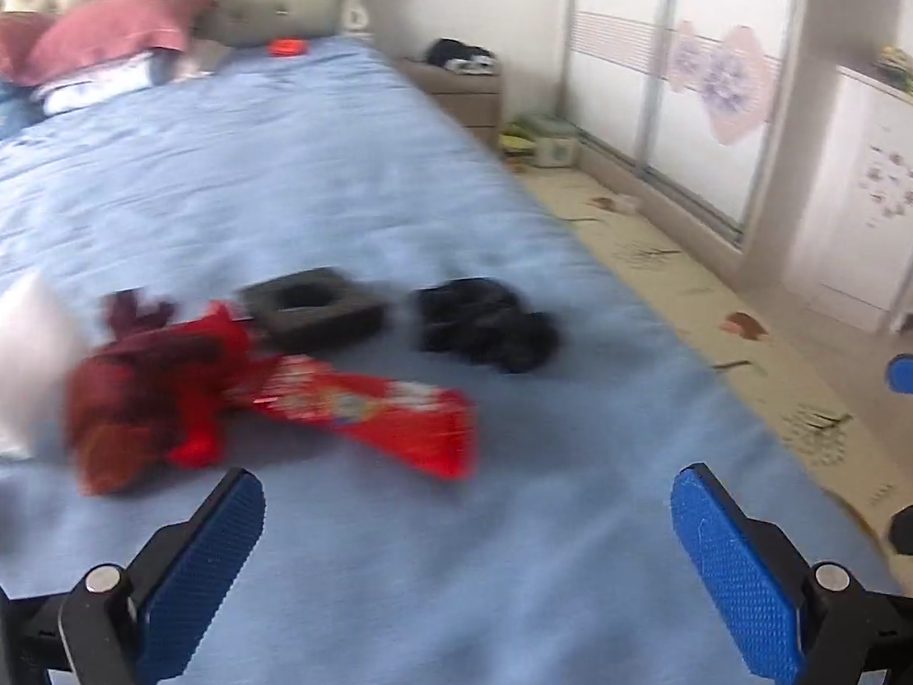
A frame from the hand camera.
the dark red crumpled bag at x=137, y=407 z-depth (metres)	0.177
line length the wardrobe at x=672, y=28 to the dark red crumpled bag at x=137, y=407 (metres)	1.798
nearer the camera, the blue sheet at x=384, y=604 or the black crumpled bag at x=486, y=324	blue sheet
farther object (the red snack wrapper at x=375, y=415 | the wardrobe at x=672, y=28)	wardrobe
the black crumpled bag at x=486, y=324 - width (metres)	0.083
